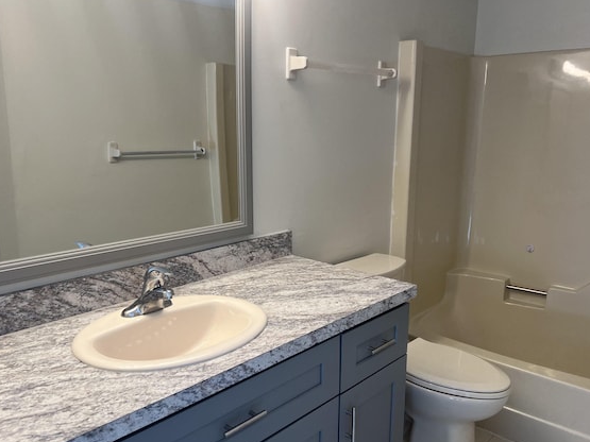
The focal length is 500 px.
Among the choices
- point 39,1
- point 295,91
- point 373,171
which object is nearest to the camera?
point 39,1

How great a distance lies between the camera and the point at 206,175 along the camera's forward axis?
1650 mm

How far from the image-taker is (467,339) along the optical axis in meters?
2.91

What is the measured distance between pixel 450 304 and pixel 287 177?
157cm

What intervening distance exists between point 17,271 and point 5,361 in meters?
0.24

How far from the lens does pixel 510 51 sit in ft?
9.38

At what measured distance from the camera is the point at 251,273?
170 centimetres

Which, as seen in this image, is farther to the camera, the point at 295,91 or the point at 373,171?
the point at 373,171

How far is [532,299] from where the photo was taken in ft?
9.32

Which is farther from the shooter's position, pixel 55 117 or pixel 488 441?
pixel 488 441

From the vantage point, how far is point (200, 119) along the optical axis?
1.61 m

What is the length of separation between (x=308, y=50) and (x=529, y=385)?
164 cm

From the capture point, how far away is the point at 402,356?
64.0 inches

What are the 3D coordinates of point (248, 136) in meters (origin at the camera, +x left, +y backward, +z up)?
(0.16, -1.74, 0.29)

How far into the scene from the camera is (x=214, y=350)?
3.54 feet

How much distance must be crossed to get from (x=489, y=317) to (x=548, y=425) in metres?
0.84

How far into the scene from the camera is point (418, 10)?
2.48 m

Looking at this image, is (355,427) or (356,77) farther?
(356,77)

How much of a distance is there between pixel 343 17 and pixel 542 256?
175 centimetres

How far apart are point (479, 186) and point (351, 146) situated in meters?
1.19

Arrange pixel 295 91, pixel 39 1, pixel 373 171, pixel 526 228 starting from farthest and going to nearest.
pixel 526 228
pixel 373 171
pixel 295 91
pixel 39 1

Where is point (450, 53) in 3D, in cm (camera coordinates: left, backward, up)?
(-83, -273, 89)

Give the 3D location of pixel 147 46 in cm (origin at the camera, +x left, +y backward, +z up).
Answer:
(42, -144, 50)
